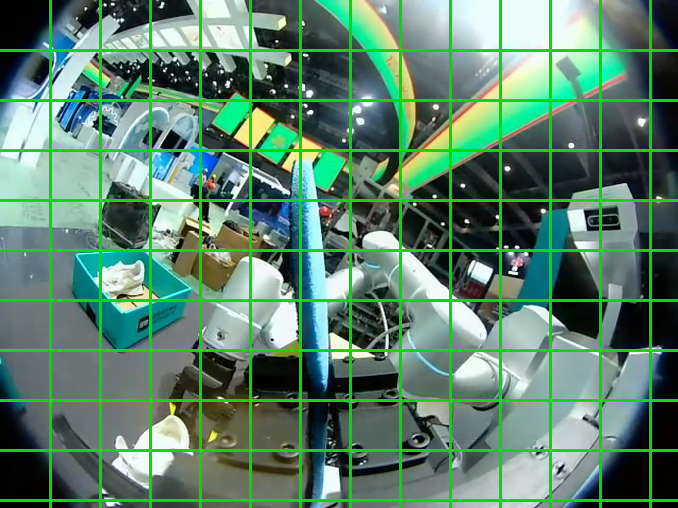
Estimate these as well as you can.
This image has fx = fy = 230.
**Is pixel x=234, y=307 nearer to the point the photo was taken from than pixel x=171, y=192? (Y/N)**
Y.

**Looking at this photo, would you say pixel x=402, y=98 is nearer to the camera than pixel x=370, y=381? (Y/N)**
N.

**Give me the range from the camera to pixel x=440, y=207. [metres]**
About 6.87 m.

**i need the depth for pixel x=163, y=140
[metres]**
About 3.85 m.

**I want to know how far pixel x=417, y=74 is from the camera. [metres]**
About 3.30 m.

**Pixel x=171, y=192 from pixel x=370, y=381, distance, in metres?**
About 5.59 m.

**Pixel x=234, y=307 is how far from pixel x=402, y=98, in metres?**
About 4.93 m.

